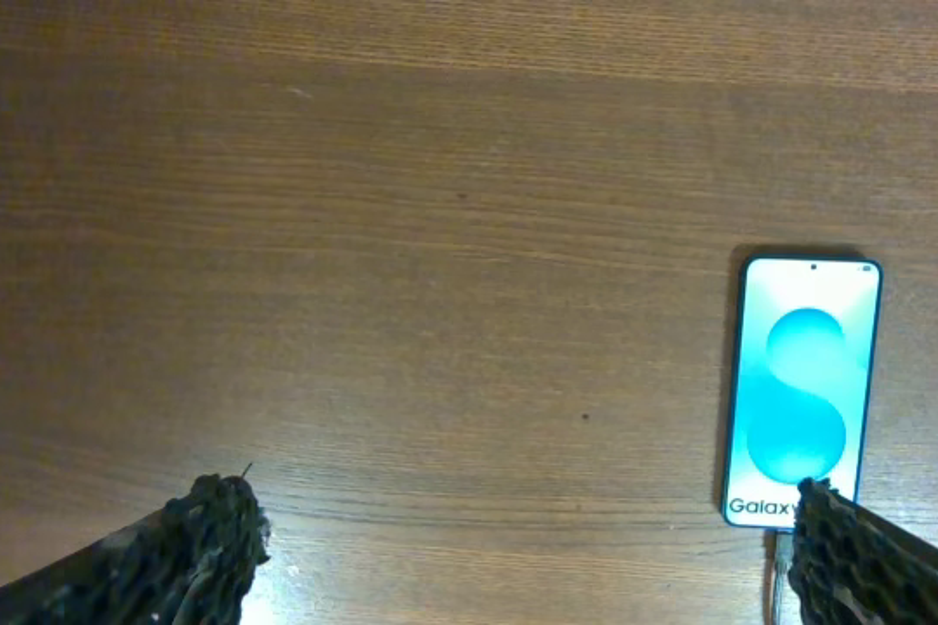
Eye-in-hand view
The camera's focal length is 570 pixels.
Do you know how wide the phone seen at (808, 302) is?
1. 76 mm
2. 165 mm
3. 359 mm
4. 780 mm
1
